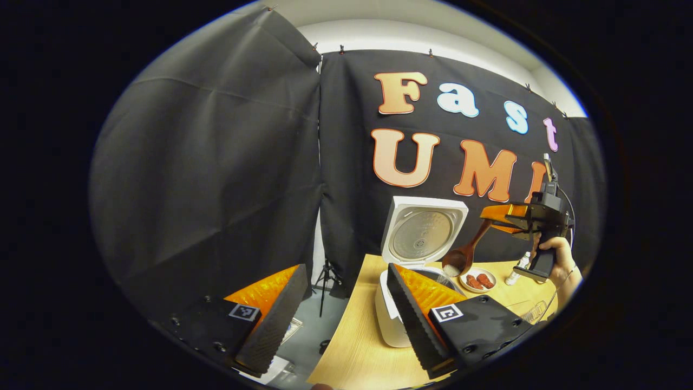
Tell me the distance from the camera to the rice cooker at (391, 319). In mm, please. A rough figure will do. 291
Work out how far the spot at pixel (362, 151) is from the camera's viewpoint. In mm, please. A rough figure will do. 875
What's the z-distance of the wooden spoon at (465, 251) from the camera? In mm, please. A rough figure will do. 291
So which is further, the spot at pixel (260, 122) or the spot at pixel (420, 102)? spot at pixel (420, 102)
What distance is the spot at pixel (301, 239) from the camera at? In mm, please. A rough figure will do. 843
By what amount is the spot at pixel (335, 315) deeper than the spot at pixel (217, 272)? In mm, please. A rough figure will do. 684
i need the depth for the spot at pixel (370, 150)
In mm, please. A rough figure will do. 849
